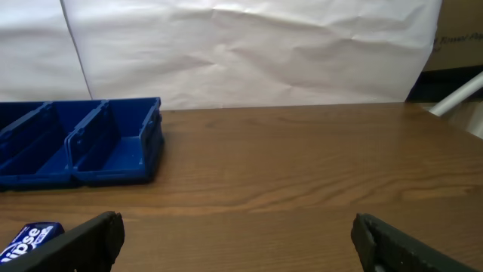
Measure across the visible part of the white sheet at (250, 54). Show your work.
Actual span ≈ 79.1 cm
Edge pixels: (81, 54), (429, 54)
Span in the image = 429 − 81 = 348 px
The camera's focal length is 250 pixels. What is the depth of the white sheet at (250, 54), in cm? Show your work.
Distance = focal length × actual span / span in the image = 250 × 79.1 / 348 = 56.8 cm
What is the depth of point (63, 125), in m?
0.457
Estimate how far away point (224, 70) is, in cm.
55.5
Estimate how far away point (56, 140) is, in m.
0.441
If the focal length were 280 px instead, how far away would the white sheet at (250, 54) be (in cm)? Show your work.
Distance = focal length × actual span / span in the image = 280 × 79.1 / 348 = 63.6 cm
